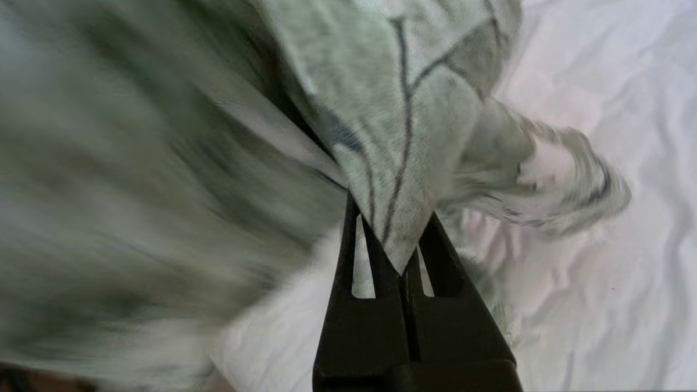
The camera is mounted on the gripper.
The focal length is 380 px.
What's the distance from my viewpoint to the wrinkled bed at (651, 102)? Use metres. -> 0.410
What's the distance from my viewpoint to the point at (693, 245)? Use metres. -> 0.369
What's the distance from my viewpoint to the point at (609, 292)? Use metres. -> 0.398
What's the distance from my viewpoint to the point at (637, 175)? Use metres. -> 0.405
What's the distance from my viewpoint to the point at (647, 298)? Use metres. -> 0.380
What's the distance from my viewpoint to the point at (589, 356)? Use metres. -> 0.396
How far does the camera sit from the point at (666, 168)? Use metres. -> 0.393
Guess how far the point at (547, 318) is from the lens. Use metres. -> 0.424
